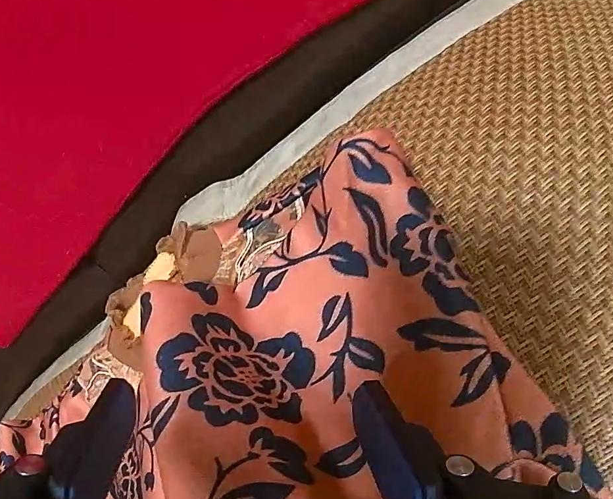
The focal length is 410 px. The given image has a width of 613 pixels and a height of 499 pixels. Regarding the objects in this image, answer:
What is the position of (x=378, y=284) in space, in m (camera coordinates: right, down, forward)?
(0.030, 0.014, 0.168)

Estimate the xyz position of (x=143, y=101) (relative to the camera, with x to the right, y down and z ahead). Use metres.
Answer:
(-0.143, -0.138, 0.330)

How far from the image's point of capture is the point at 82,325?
0.45 m

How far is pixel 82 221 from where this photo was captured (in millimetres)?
378

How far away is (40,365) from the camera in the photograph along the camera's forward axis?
475 mm

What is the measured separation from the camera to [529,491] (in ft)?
0.23

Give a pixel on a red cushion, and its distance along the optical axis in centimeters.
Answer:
(168, 29), 30.6 centimeters

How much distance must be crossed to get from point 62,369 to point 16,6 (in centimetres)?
44.1

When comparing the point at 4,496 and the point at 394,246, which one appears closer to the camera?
the point at 4,496

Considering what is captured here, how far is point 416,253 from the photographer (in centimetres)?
15.6

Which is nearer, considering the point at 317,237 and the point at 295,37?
the point at 317,237

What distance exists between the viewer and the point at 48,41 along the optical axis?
308mm

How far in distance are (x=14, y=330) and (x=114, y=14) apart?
0.42 meters

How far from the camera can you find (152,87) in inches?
12.81

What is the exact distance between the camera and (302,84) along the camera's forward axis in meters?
0.32

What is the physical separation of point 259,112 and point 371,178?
188 mm

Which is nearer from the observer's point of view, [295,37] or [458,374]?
[458,374]

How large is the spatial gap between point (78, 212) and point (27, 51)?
191mm
